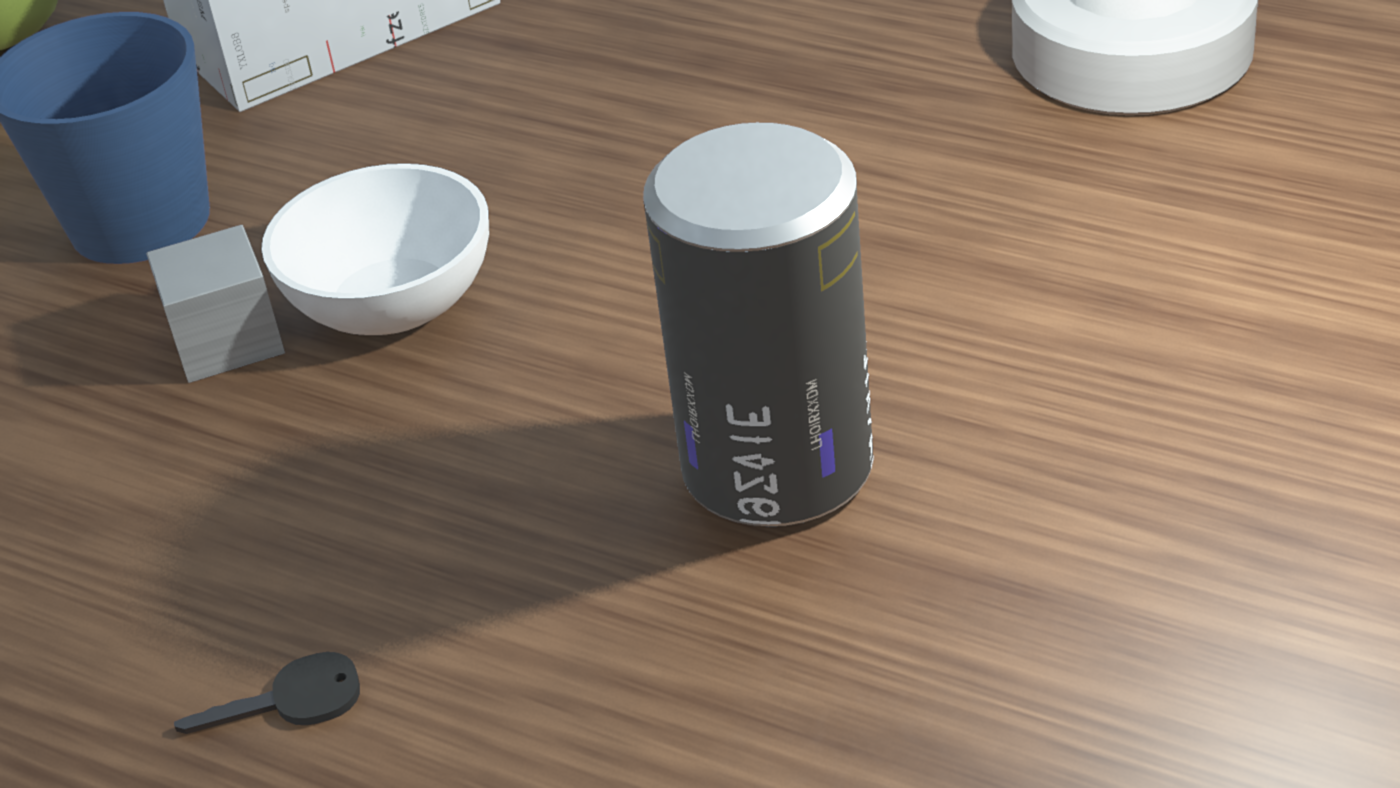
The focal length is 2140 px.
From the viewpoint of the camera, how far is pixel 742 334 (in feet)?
2.159

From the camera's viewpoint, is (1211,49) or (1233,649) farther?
(1211,49)

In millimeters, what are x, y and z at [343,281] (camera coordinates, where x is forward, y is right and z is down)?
(839, -140, -44)

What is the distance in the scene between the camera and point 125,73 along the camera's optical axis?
2.908ft

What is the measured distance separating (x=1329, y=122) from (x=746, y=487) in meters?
0.321

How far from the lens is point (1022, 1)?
89.3cm

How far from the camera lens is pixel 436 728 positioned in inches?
26.03

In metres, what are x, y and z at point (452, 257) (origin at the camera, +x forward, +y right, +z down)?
(0.838, -0.097, -0.053)

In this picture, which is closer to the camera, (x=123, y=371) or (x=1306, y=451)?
(x=1306, y=451)

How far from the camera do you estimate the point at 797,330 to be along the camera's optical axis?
659 mm

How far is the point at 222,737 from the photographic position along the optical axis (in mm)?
667

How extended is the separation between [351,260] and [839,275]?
0.853 ft

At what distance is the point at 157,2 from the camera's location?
1039 mm

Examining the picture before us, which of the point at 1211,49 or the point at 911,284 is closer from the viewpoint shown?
the point at 911,284

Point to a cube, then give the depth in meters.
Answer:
[216,303], 0.790 meters

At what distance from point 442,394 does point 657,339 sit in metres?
0.082

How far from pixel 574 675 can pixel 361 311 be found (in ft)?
0.599

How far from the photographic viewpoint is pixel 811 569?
27.48 inches

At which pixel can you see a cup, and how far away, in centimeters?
[120,154], 82.9 centimeters
